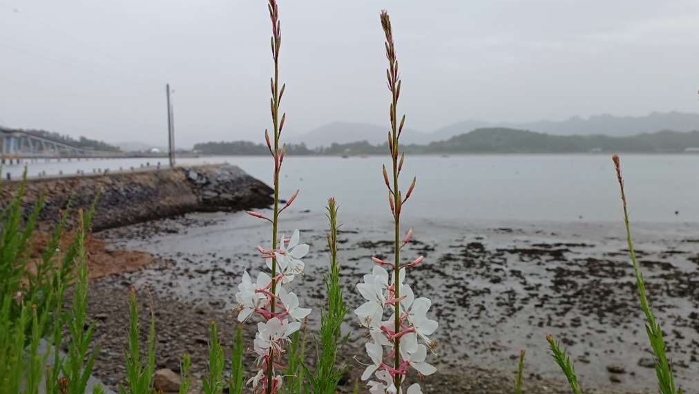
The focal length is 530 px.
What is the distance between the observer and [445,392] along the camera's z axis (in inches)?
228

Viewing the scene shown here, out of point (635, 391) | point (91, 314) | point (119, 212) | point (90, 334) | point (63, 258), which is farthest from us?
point (119, 212)

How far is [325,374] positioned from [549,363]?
724 centimetres

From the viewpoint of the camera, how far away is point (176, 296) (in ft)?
32.3

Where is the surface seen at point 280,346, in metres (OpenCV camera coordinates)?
(-0.12, 0.26, 0.91)

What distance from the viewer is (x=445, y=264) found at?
1432cm

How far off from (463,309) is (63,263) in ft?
27.1

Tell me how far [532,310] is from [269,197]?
77.1ft

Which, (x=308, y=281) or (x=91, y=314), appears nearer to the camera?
(x=91, y=314)

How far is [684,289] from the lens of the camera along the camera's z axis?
11.7 meters

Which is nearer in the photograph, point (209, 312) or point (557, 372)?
point (557, 372)

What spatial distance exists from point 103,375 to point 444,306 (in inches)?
257

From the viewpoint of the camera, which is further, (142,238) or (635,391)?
(142,238)

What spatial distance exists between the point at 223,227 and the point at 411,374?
15312mm

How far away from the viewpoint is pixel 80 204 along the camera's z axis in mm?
19245

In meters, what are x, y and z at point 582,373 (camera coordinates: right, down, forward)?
(3.06, 2.33, 7.10)

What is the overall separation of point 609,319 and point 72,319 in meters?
9.90

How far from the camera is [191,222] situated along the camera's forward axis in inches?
858

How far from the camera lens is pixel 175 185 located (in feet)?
88.1

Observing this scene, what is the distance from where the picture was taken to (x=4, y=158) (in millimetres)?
3464

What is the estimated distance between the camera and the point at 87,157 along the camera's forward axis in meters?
46.1

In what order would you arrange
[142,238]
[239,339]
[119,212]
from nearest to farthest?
[239,339]
[142,238]
[119,212]

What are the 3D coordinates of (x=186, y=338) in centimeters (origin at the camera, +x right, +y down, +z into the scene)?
(-224, 195, 708)
